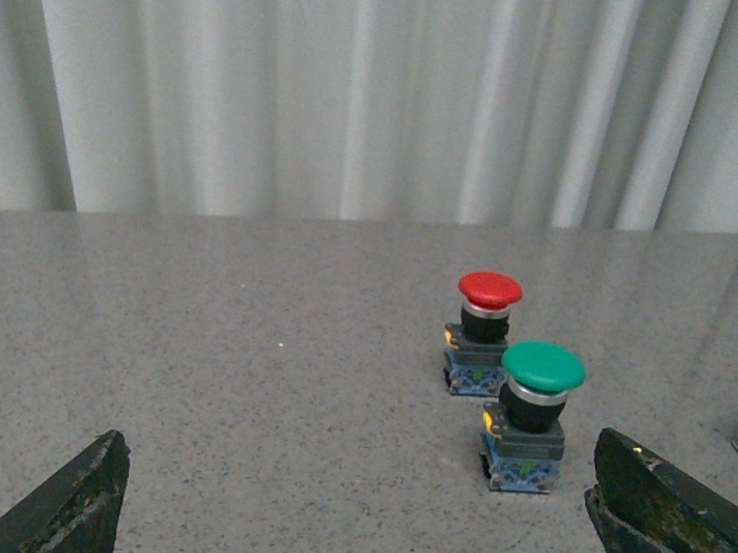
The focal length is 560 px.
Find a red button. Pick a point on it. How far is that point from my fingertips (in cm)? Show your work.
Where the fingertips would meet: pixel (351, 439), depth ≈ 10.2 cm
Red button: pixel (493, 291), depth ≈ 33.7 cm
Forward = object depth - fingertip depth = 33.7 - 10.2 = 23.5 cm
Right of the fingertips ≈ 10.7 cm
Down from the fingertips ≈ -3.9 cm
Distance = sqrt(forward^2 + right^2 + down^2) = sqrt(23.5^2 + 10.7^2 + (-3.9)^2) = 26.1 cm
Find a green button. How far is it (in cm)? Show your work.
Location: (541, 366)
Edges: (505, 354), (584, 380)
Apparent size = sqrt((584 - 505)^2 + (380 - 354)^2) = 83 px
Physical size ≈ 3.7 cm
Distance from the camera = focal length * physical size / apparent size = 560 * 3.7 / 83 = 25.0 cm
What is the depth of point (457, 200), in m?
0.673
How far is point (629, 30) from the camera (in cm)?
57.0
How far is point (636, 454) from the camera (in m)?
0.088
